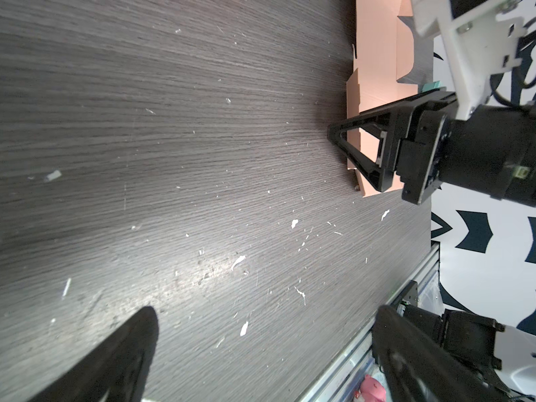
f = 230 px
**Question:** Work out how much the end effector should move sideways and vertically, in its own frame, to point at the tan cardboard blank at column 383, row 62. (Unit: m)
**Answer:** Go 0.197 m right and 0.100 m up.

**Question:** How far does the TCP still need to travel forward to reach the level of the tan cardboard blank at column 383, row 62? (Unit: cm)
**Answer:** It's 34.5 cm.

